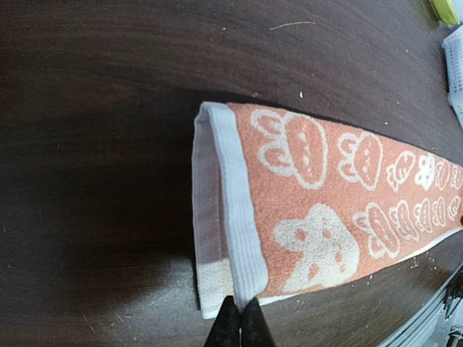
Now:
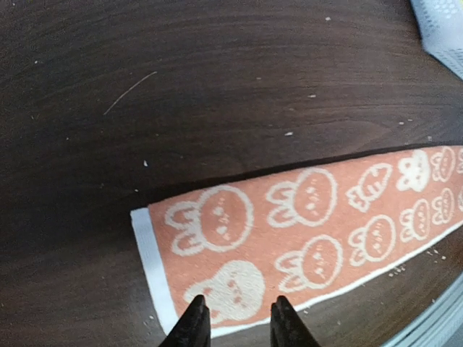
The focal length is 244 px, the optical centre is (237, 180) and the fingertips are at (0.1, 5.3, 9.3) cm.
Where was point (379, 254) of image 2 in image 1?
[414, 235]
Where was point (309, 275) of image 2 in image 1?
[382, 239]
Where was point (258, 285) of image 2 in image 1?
[351, 241]
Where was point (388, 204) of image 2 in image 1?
[408, 192]
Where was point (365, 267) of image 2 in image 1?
[413, 243]
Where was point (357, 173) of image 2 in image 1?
[396, 152]
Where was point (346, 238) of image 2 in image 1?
[387, 213]
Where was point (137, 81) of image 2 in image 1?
[300, 20]
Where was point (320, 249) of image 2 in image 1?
[377, 215]
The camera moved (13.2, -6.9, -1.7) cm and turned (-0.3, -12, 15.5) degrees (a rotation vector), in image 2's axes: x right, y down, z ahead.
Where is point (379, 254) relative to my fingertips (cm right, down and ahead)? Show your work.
In image 1: (414, 235)
Lens distortion: too large to triangulate
Depth by eye: about 21.7 cm
Right of the camera: about 14.8 cm
Down from the camera: about 7.7 cm
Offset = (right, down, depth) - fingertips = (14.8, 7.7, 21.7) - (0.1, 5.3, 9.3) = (14.7, 2.4, 12.4) cm
Between the fingers? no
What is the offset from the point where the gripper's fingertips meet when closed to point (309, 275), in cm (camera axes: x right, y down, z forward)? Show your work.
In image 1: (382, 239)
Lens distortion: too large to triangulate
Depth by eye: about 19.8 cm
Right of the camera: about 6.4 cm
Down from the camera: about 8.3 cm
Offset = (right, down, depth) - fingertips = (6.4, 8.3, 19.8) - (0.1, 5.3, 9.3) = (6.3, 3.0, 10.5) cm
Between the fingers? no
